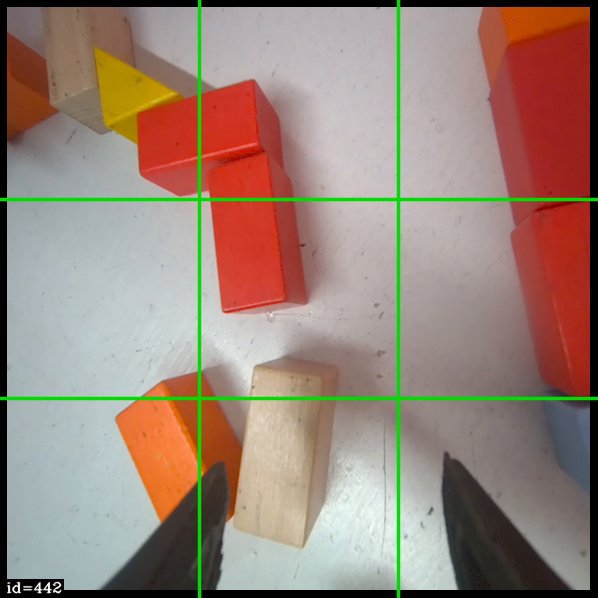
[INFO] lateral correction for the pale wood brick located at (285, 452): 0.9 inches left.
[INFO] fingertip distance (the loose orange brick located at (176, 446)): 3.3 inches.
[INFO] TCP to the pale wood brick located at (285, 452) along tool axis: 1.1 inches.
